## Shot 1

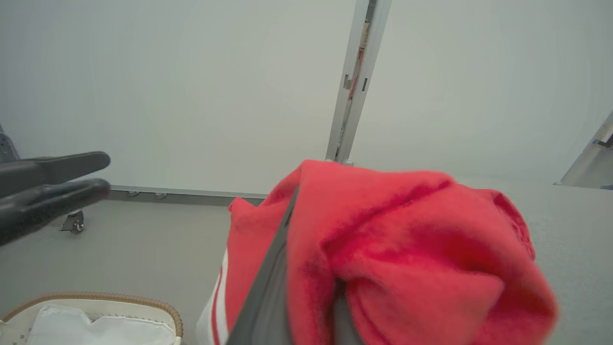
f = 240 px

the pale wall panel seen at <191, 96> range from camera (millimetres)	640
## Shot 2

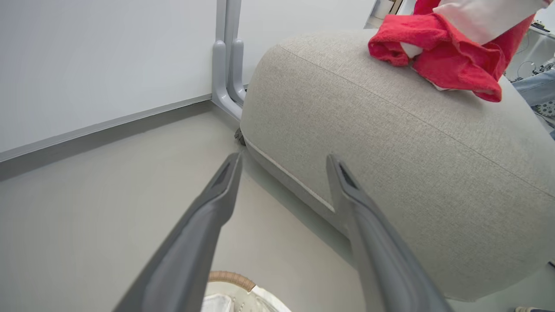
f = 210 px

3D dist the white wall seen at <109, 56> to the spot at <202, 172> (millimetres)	310
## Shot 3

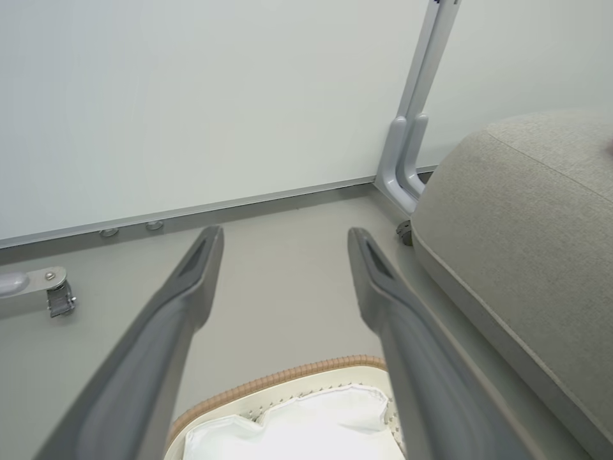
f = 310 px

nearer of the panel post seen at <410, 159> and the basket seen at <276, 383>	basket
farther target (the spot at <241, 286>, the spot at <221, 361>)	spot at <241, 286>
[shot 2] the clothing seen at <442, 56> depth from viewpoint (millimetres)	291
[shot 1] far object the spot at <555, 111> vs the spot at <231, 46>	spot at <555, 111>
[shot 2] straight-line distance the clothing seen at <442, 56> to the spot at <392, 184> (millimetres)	193
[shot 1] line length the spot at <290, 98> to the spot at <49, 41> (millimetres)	605
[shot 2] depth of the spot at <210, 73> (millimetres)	624
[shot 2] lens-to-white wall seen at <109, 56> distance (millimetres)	409
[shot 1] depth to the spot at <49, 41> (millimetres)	535
